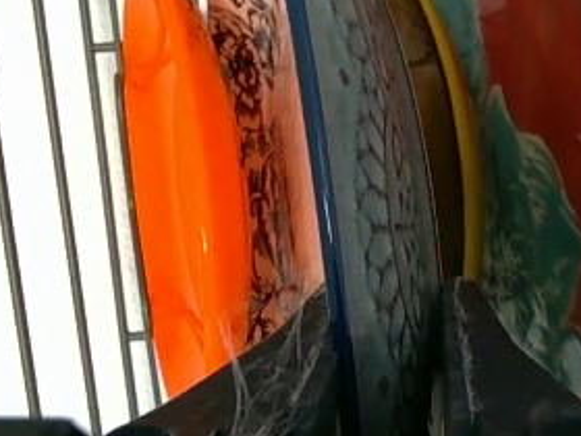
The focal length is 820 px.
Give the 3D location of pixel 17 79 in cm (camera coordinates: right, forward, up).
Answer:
(-10.5, 34.1, 5.4)

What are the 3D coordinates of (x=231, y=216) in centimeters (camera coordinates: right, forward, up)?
(-1.4, 20.9, 0.0)

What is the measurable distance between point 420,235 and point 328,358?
0.033m

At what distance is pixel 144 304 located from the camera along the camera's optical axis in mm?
341

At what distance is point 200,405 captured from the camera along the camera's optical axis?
0.085 meters

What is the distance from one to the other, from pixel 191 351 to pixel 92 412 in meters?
0.114

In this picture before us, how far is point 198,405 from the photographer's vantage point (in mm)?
85

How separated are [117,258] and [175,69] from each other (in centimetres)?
14.6

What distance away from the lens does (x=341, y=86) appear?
0.112 m

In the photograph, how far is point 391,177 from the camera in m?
0.120

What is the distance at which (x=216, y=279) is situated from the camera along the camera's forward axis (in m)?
0.213

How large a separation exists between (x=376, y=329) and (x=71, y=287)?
0.256m

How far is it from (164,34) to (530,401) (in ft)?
0.524

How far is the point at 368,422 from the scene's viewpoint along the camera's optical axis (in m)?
0.095

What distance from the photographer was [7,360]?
354mm

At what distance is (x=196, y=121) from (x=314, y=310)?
0.330ft

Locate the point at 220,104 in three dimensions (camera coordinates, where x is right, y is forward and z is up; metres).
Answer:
(-0.017, 0.209, 0.028)

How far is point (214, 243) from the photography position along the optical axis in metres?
0.210
